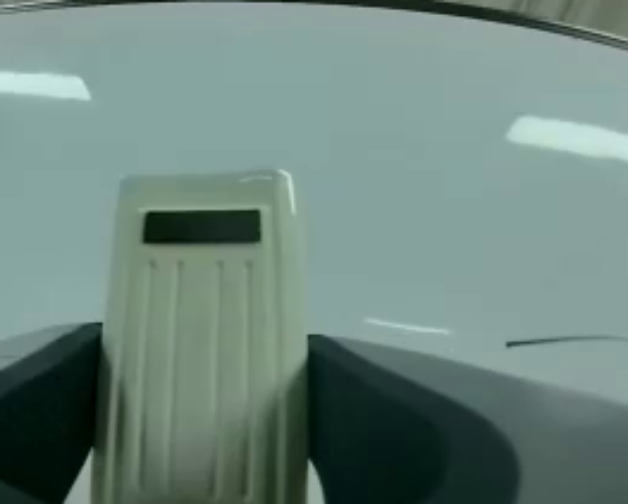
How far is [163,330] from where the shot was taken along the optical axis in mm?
81

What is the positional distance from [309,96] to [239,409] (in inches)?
8.36

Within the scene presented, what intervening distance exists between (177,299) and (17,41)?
40.3cm

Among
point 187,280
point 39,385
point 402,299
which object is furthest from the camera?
point 402,299

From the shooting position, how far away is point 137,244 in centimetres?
8.4

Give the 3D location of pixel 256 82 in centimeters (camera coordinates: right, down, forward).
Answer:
(-3.8, -12.3, 24.2)

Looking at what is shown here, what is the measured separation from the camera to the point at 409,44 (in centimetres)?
26.3

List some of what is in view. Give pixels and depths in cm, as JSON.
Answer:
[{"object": "eraser", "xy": [204, 371], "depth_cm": 8.3}]

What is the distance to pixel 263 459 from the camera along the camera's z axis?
85 millimetres

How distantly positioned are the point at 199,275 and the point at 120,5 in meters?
0.364

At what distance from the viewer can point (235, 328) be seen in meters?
0.086

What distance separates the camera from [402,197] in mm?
214

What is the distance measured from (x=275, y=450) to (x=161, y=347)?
3.7 centimetres

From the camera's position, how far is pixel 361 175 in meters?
0.218

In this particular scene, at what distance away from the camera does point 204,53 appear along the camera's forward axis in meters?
0.252

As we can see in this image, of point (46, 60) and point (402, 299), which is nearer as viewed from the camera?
point (402, 299)

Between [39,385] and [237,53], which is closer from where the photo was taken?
[39,385]

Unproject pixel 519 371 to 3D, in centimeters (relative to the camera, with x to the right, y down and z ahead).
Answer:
(10.4, 6.3, 18.4)
